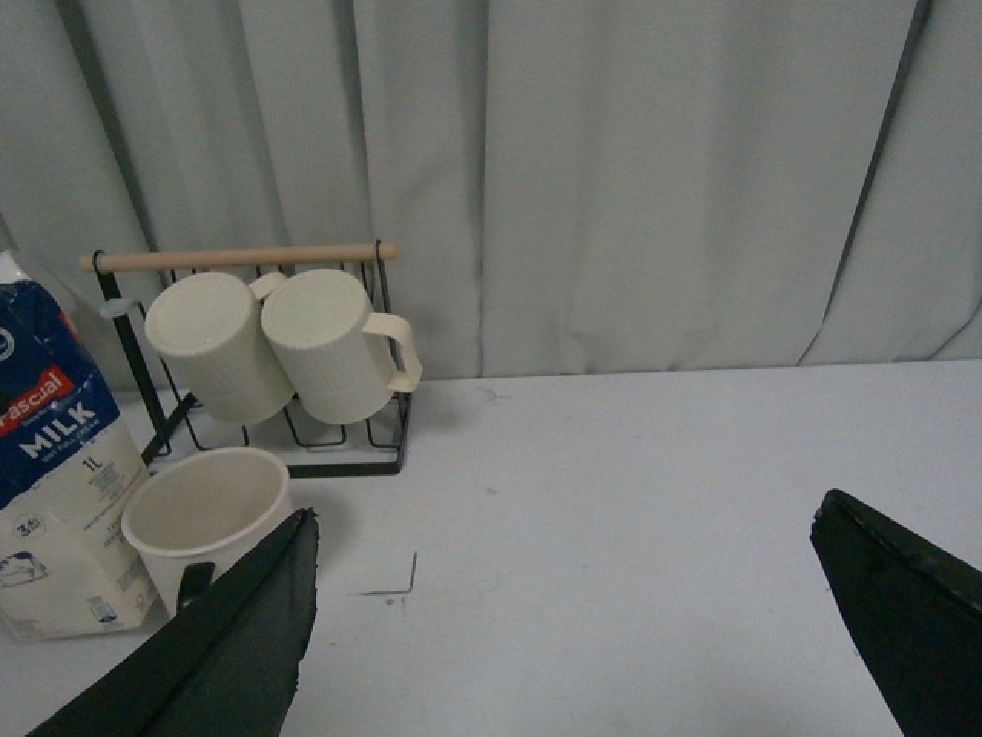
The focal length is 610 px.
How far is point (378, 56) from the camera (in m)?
0.435
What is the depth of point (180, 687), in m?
0.065
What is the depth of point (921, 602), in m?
0.077
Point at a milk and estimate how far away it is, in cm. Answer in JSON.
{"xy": [56, 492], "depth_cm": 31.5}
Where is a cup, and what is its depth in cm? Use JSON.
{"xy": [206, 498], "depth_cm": 40.5}
